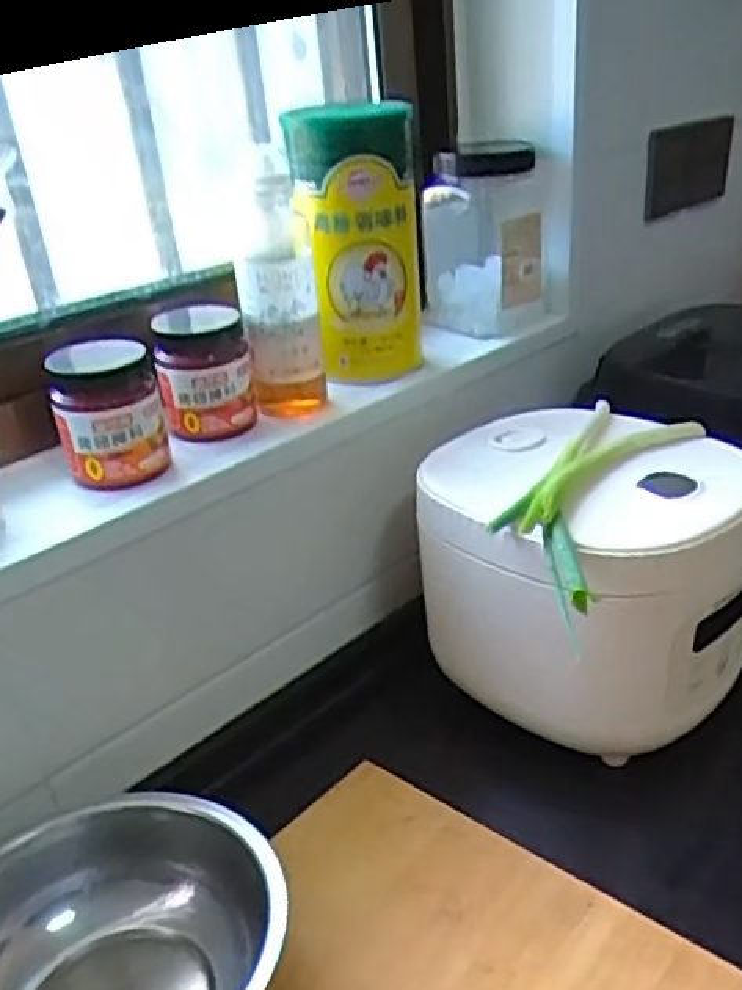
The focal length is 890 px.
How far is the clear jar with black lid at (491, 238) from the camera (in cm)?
85.9
